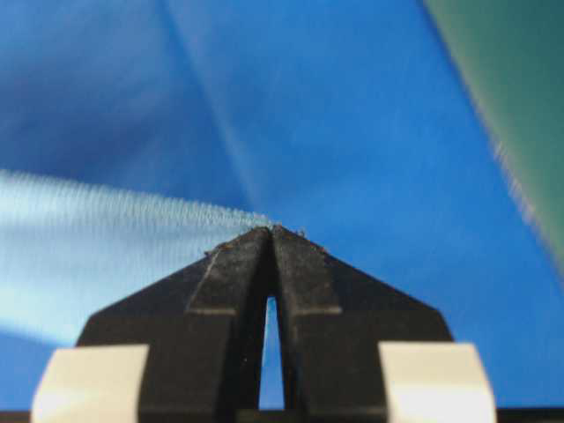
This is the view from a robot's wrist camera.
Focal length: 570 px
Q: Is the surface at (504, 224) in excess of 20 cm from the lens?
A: yes
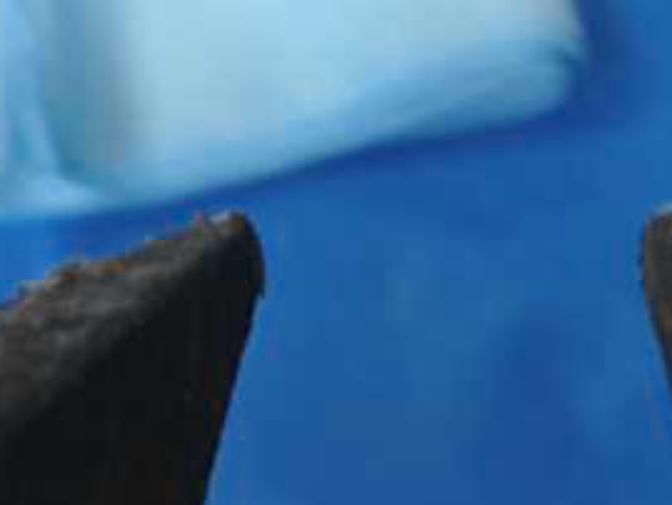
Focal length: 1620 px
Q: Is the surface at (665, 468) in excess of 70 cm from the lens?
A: no
